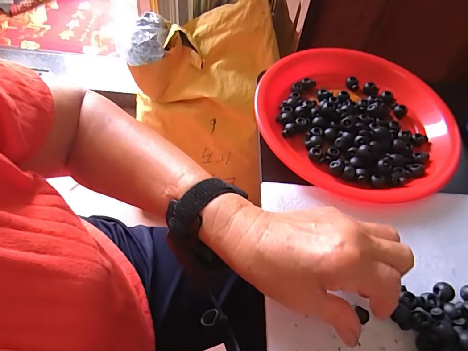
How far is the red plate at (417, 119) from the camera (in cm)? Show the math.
Opposite edges: (256, 86), (457, 165)
Physical span ≈ 25.1 cm
Span in pixels = √((457 − 256)² + (165 − 86)²) = 216 px
Focal length ≈ 330 px
Distance = focal length × physical span ÷ span in pixels = 330 × 25.1 ÷ 216 = 38.3 cm
